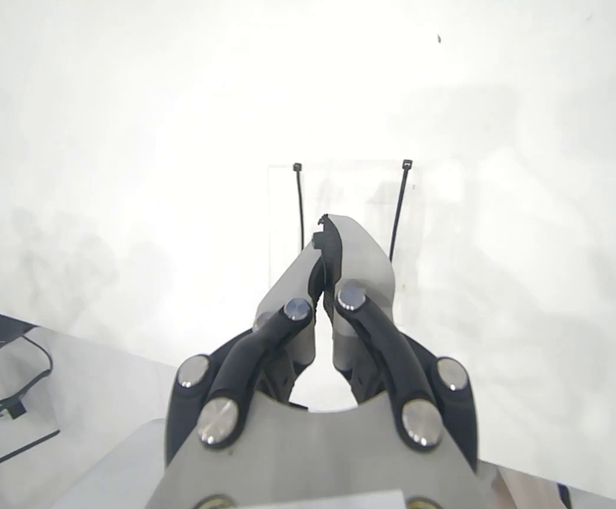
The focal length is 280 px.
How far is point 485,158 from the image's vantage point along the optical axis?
5.95 inches

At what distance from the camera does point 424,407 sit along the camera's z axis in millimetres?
62

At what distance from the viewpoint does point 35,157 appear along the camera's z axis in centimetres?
31.3

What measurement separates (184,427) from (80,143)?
1.089 ft

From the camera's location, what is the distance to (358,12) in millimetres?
157

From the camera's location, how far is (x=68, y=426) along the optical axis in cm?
214.8

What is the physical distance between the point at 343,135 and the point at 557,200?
5.40 inches

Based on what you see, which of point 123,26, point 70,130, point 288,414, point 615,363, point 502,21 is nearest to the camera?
point 288,414

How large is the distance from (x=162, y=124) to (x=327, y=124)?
0.501 feet

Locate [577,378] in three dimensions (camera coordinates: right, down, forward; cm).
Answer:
(17.6, 8.0, 16.2)

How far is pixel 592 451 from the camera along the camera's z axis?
0.557 feet

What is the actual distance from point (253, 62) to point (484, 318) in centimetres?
24.7

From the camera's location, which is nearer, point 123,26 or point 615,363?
point 615,363

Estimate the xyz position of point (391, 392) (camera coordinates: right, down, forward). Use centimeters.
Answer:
(2.1, 3.3, 6.4)

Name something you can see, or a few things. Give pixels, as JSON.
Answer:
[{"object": "clear sheet", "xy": [355, 174]}, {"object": "thin black zip tie", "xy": [319, 237]}]

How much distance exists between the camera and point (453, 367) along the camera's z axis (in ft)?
0.220

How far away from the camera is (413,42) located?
0.491 ft

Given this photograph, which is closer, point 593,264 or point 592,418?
point 593,264
